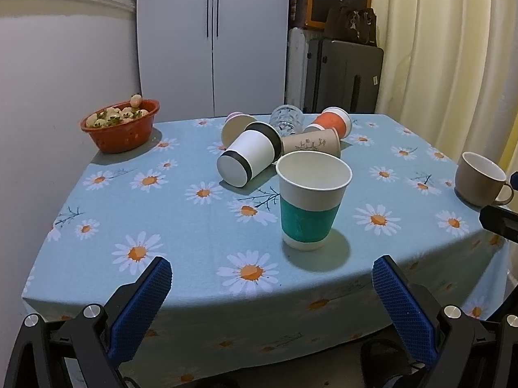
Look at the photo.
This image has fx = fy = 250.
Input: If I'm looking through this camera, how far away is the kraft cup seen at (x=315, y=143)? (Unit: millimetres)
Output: That's 385 mm.
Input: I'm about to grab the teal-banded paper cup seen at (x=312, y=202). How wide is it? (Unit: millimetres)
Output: Somewhere near 62 mm.
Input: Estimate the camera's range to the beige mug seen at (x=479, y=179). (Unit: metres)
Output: 0.315 m from the camera.
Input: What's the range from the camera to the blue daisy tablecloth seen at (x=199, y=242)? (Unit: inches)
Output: Roughly 10.8 in.
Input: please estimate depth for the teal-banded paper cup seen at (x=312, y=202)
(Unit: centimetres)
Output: 22.7 cm or so.
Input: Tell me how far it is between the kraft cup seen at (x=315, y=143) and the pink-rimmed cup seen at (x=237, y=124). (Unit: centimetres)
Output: My estimate is 14.0 cm.
